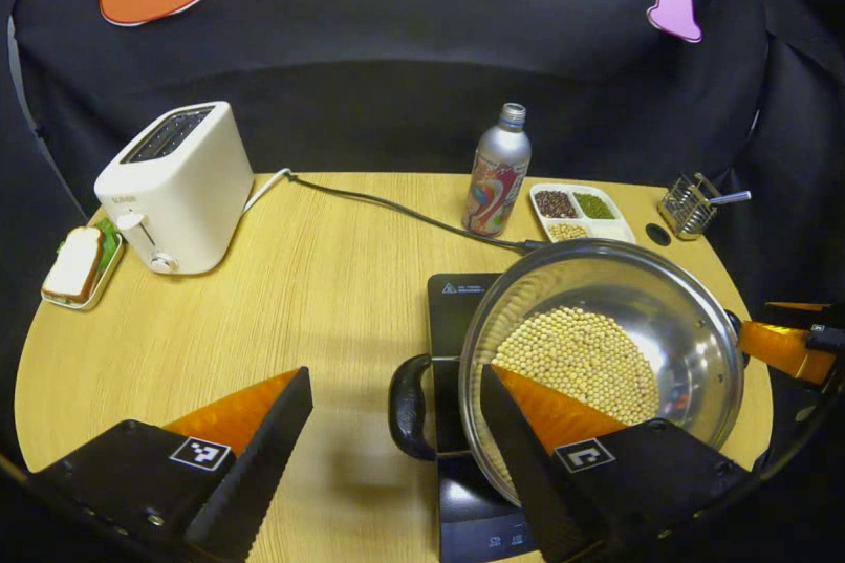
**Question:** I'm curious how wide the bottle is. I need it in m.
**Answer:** 0.048 m

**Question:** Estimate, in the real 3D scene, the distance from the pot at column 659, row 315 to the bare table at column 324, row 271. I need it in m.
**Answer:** 0.319 m

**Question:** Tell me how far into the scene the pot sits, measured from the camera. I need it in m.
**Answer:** 0.229 m

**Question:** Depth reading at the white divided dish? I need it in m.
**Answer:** 0.375 m

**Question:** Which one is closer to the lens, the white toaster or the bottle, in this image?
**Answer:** the white toaster

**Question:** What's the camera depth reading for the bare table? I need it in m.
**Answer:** 0.314 m

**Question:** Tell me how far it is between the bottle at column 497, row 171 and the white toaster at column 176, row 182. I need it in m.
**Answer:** 0.276 m

